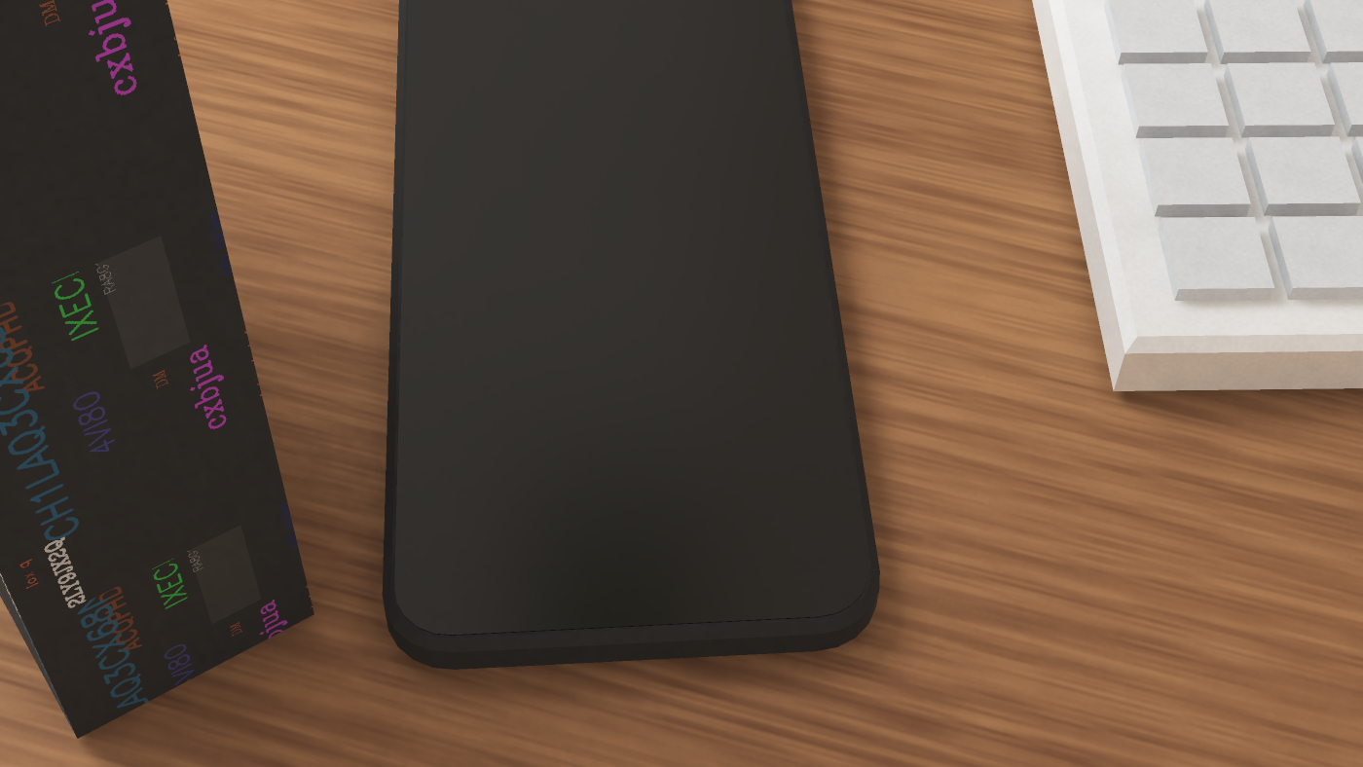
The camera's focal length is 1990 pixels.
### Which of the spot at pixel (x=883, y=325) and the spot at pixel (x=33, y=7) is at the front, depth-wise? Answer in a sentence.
The closer one is the spot at pixel (x=33, y=7).

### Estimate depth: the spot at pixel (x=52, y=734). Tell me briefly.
Looks like 0.291 m.

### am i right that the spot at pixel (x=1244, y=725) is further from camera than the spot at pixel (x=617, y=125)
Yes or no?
no

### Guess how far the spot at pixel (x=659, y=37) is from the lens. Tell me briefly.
Approximately 0.375 m.

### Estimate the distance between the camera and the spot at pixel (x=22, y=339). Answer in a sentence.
I'd estimate 0.229 m.

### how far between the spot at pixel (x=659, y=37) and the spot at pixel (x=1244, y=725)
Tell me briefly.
Estimated: 0.166 m.

